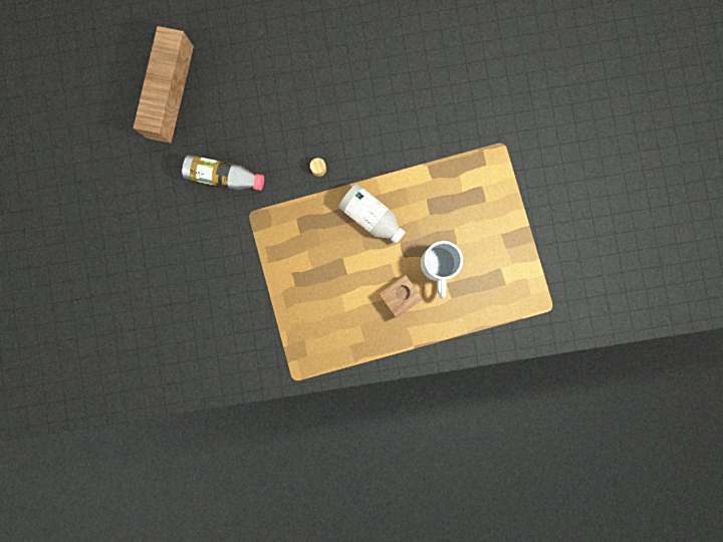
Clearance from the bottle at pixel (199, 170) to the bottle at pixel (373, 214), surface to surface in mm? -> 161
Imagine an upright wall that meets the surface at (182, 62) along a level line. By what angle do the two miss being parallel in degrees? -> 0
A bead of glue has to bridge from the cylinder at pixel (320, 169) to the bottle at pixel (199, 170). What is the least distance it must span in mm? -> 95
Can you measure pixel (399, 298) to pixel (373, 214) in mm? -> 173
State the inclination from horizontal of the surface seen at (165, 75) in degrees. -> 0
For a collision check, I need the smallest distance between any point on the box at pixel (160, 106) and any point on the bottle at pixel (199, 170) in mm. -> 56
